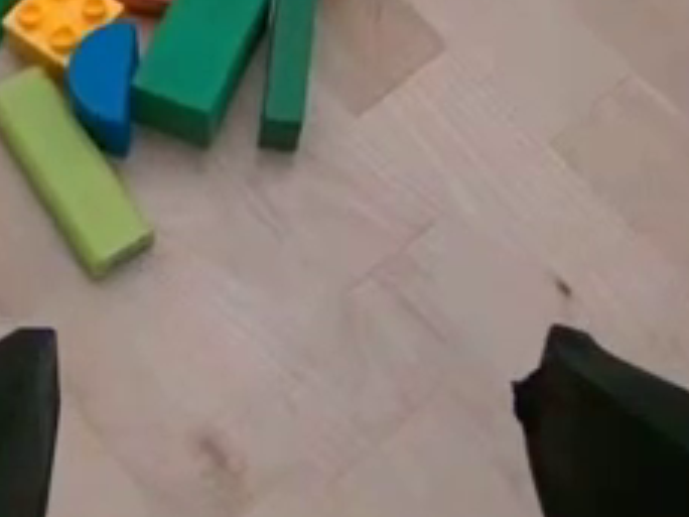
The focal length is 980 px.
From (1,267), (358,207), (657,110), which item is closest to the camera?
(1,267)

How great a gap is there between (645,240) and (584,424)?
0.906 feet

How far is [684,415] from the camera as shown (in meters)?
0.089

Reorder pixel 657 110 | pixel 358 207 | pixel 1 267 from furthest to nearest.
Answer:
pixel 657 110, pixel 358 207, pixel 1 267

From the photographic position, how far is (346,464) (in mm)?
321

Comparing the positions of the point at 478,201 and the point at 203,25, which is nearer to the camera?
the point at 203,25

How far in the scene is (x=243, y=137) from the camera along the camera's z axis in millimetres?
350

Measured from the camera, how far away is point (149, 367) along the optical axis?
1.054ft

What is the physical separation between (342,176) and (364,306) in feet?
0.156

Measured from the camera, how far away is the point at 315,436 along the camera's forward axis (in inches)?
12.69

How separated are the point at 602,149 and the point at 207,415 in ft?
0.563

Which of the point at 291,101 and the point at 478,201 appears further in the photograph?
the point at 478,201

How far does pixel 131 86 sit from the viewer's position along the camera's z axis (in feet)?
1.057

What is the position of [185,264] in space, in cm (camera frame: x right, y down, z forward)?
(-5.5, 0.2, 33.4)

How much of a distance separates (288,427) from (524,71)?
15.9 centimetres

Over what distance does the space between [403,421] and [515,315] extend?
54 millimetres

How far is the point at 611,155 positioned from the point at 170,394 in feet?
0.589

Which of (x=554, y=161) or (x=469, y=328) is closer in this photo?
(x=469, y=328)

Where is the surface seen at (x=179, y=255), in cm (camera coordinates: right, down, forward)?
(-5.7, -0.1, 33.4)

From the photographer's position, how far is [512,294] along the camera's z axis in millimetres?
346

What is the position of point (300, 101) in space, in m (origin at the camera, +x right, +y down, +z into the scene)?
(-0.016, -0.054, 0.332)

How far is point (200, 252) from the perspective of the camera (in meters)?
0.335

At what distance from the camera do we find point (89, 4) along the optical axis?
0.335 m
